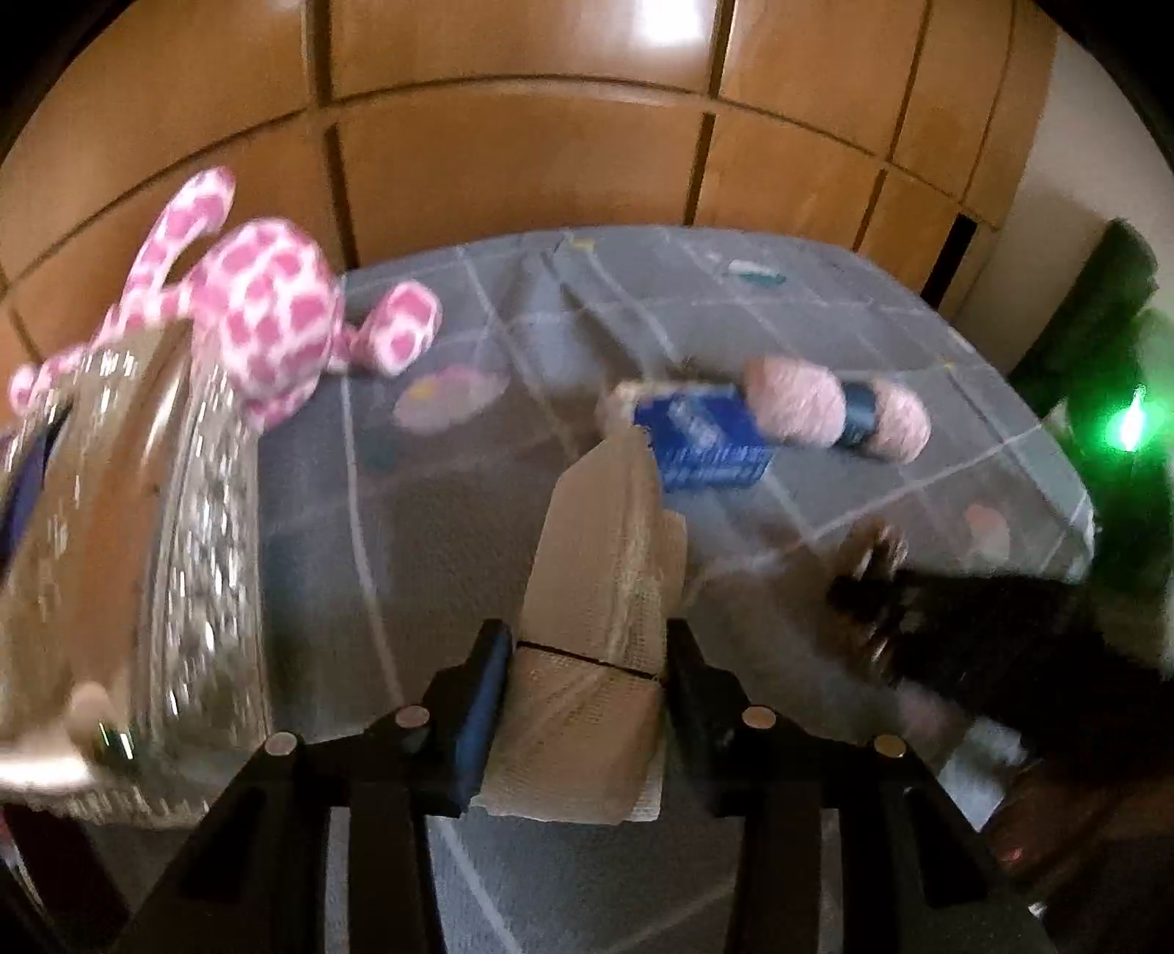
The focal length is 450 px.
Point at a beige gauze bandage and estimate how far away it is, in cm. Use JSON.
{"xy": [599, 588], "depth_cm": 10.8}
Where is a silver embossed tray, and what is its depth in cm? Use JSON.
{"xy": [199, 558], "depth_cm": 9.3}
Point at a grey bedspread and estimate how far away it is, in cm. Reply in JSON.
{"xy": [456, 514], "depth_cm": 18.5}
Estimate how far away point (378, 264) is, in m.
0.316
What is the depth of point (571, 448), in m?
0.212
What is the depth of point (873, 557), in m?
0.161
